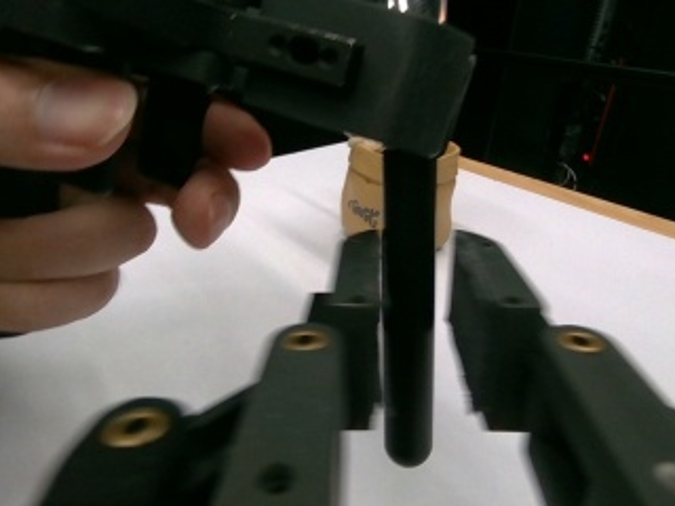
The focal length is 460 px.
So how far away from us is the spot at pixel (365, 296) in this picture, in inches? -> 3.1 inches
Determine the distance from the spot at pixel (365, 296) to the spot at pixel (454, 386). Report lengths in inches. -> 6.4 inches
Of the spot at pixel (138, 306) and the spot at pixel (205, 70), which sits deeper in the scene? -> The spot at pixel (138, 306)
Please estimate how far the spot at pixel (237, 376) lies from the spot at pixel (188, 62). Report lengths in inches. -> 6.7 inches
